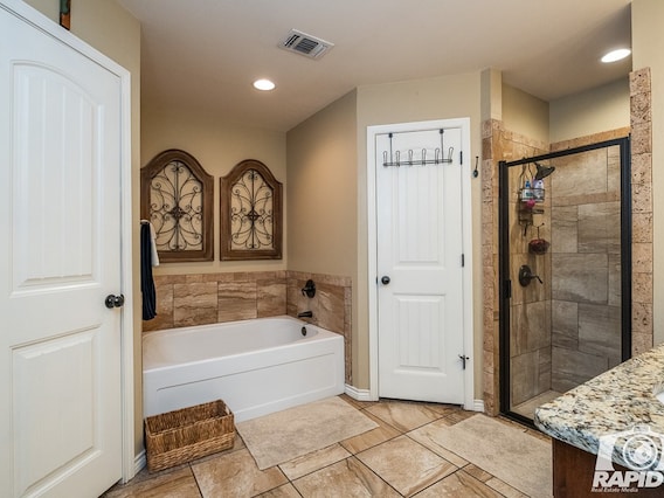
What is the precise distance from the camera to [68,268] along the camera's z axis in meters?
1.43

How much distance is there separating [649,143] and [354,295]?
6.25 ft

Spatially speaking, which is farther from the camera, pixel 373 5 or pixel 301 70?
pixel 301 70

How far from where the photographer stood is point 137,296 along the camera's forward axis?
1791 millimetres

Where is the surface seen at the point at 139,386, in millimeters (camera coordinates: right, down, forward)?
(-1054, 751, 1826)

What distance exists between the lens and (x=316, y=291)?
10.5ft

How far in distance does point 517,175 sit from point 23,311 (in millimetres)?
2941

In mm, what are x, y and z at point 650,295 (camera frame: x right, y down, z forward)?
(1557, 227, 1765)

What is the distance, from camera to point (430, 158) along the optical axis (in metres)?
2.59

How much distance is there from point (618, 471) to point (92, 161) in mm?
1996

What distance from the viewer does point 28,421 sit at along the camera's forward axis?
1.29 metres

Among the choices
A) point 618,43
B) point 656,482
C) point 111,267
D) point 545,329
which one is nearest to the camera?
point 656,482

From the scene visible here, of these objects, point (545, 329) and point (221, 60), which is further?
point (545, 329)

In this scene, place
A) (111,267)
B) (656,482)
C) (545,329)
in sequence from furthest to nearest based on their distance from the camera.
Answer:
(545,329)
(111,267)
(656,482)

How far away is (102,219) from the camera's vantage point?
1581mm

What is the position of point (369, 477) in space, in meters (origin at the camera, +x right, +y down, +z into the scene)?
(0.19, 1.17, 1.77)

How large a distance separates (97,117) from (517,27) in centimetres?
228

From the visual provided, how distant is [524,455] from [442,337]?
0.83 metres

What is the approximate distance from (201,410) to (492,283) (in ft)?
6.97

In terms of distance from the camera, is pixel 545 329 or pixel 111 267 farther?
pixel 545 329

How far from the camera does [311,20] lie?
6.12ft

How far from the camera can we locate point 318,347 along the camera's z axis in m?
2.71

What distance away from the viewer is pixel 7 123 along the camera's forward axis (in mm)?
1207
